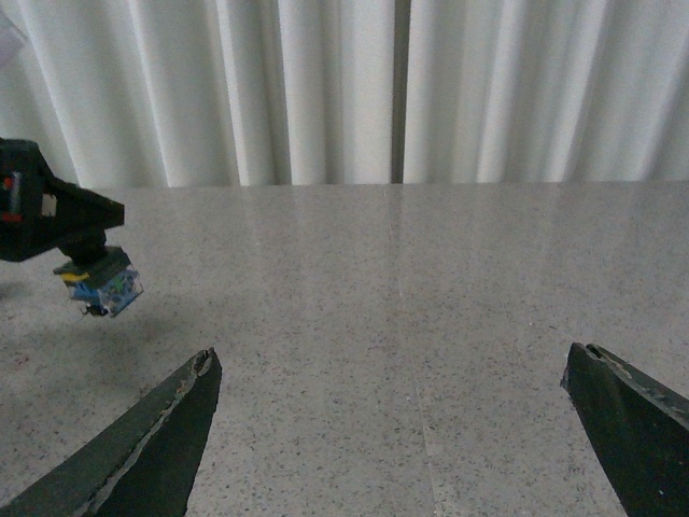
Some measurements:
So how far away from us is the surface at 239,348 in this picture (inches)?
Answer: 13.6 inches
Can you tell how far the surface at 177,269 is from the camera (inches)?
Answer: 17.8 inches
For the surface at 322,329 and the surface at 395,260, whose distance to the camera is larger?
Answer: The surface at 395,260
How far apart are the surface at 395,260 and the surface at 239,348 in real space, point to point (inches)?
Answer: 7.8 inches
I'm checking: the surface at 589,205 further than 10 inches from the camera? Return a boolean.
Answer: True
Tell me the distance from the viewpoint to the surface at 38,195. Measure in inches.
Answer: 9.2 inches
